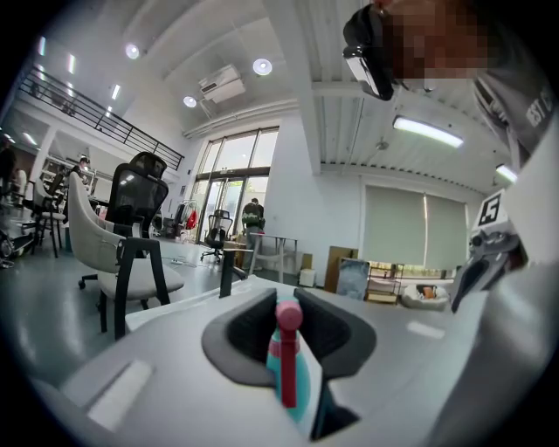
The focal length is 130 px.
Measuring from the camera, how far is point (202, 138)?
4755 mm

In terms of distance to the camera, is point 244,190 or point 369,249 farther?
point 244,190

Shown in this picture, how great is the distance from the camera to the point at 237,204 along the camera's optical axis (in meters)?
3.894

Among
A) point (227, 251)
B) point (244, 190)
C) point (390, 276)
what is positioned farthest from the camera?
point (244, 190)

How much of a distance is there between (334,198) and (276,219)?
57.09 inches

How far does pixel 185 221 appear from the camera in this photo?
12.552ft

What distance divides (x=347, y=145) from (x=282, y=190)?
1787mm

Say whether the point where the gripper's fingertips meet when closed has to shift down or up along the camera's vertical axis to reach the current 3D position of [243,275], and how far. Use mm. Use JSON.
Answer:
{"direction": "down", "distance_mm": 115}

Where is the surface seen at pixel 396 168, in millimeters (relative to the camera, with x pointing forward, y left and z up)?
(2401, -2709, 1298)

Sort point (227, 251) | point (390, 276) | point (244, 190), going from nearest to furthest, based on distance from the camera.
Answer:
1. point (227, 251)
2. point (390, 276)
3. point (244, 190)

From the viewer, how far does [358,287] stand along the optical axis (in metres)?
2.010

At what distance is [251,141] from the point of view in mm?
4230

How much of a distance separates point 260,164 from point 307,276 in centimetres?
344.3

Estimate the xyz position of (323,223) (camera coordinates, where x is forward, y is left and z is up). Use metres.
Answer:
(2.905, -0.939, -0.003)

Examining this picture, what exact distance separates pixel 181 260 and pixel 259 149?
3885mm

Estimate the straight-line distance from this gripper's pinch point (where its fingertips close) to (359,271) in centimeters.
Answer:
251.0

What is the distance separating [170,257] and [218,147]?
184.26 inches

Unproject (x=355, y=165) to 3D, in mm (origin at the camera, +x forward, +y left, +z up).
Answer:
(2765, -1758, 1373)

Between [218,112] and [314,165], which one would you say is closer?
[314,165]

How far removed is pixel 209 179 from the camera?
4437 millimetres

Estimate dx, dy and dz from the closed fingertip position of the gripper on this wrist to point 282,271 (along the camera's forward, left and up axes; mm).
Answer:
(1585, 1, -601)

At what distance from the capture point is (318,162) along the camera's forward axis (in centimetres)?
260.7

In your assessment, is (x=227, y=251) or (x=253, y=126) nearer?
(x=227, y=251)

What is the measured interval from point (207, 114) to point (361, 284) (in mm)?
7306

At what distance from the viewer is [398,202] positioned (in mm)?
2572

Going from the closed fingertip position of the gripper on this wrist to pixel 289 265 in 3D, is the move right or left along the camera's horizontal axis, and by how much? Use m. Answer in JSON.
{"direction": "right", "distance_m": 0.153}

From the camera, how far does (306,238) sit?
2.953 metres
